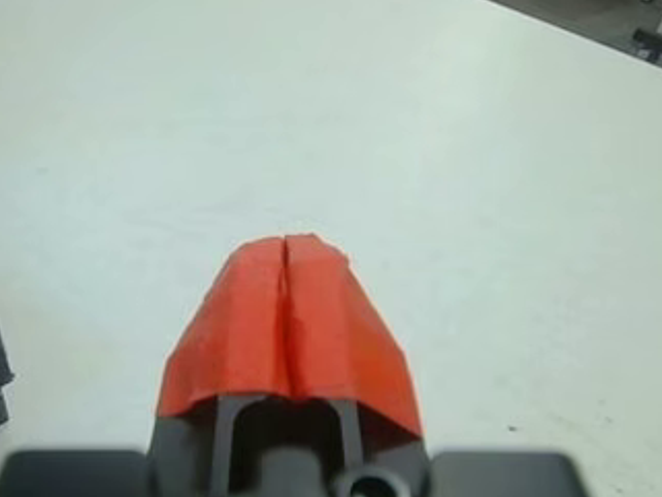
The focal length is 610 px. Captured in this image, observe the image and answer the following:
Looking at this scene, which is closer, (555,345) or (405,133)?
(555,345)

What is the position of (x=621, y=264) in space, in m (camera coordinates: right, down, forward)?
(0.144, 0.009, 0.318)

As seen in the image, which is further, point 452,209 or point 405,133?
point 405,133

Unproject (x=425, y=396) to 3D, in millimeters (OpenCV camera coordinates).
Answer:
(35, 55, 229)

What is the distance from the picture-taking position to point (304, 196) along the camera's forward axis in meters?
0.314

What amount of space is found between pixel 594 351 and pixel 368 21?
0.346 m

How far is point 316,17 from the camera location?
1.661 ft

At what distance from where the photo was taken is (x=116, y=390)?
0.204 m

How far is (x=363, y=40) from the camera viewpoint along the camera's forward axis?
487mm

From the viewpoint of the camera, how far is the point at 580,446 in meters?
0.226

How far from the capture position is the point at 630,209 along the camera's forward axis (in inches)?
14.23

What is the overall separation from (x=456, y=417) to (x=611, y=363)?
0.081 m

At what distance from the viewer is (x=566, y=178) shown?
1.237 feet

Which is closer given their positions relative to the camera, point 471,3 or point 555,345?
point 555,345

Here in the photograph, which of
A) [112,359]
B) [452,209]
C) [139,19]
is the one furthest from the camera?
[139,19]

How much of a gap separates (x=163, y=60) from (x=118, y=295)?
216 mm

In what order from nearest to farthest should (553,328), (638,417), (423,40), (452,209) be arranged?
(638,417) < (553,328) < (452,209) < (423,40)

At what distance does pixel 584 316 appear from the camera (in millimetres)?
283

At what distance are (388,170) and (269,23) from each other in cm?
19.7

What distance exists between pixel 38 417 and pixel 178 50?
296mm

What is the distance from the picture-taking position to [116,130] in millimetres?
329

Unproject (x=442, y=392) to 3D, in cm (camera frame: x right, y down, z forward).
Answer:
(4.2, 5.5, 23.2)

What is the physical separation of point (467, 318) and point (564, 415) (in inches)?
2.16
